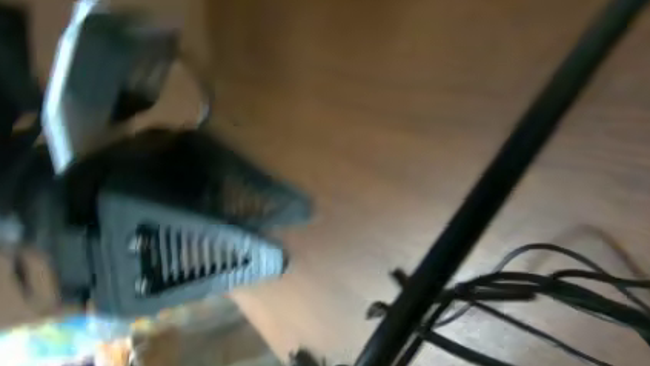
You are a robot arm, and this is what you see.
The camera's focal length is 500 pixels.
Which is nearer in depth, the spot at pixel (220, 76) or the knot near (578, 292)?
The knot near (578, 292).
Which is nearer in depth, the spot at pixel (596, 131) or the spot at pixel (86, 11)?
The spot at pixel (86, 11).
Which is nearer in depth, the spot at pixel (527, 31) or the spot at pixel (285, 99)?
The spot at pixel (527, 31).
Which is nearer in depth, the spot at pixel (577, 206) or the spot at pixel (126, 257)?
The spot at pixel (126, 257).
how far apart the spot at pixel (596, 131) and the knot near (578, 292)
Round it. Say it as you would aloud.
Nine centimetres.
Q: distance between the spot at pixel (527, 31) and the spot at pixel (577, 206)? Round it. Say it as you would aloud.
Eleven centimetres.
